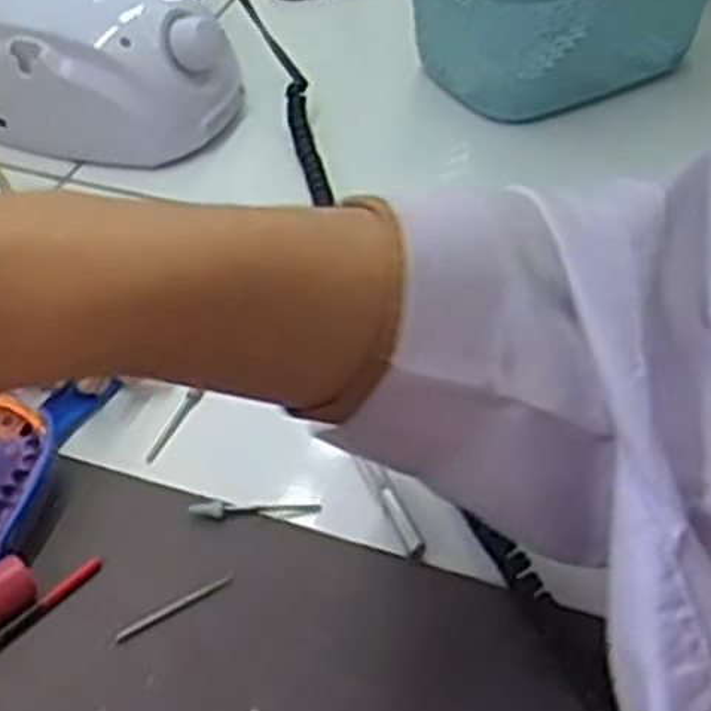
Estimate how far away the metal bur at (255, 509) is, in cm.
40.5
